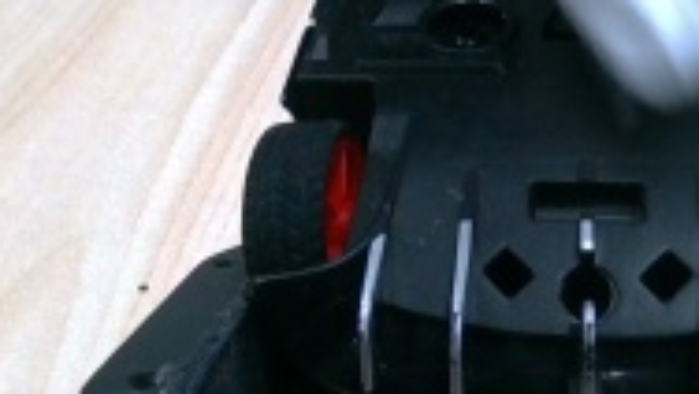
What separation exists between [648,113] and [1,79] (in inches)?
5.14

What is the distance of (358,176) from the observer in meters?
0.083

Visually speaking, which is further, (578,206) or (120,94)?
(120,94)

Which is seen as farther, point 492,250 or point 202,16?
point 202,16

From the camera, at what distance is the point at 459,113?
0.080 meters

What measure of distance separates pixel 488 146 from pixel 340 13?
0.087 feet

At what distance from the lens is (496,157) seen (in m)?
0.076

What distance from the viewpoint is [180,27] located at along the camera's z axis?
0.163 m

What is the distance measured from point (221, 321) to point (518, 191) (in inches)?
1.14

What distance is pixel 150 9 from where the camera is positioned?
0.168 metres

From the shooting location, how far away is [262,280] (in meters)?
0.077

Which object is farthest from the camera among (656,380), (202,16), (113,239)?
(202,16)

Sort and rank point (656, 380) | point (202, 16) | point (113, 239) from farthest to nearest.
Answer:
point (202, 16), point (113, 239), point (656, 380)

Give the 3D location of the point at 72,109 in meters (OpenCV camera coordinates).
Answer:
(-0.049, -0.015, 0.157)

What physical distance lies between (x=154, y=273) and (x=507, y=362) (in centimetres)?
8.0

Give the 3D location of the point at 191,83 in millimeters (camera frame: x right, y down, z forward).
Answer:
(-27, -20, 154)

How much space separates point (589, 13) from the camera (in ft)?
0.231

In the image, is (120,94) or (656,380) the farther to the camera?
(120,94)

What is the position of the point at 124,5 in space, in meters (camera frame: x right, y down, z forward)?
(-0.043, -0.037, 0.170)

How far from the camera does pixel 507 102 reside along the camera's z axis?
80 mm

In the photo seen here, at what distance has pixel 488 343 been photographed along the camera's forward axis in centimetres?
6.6
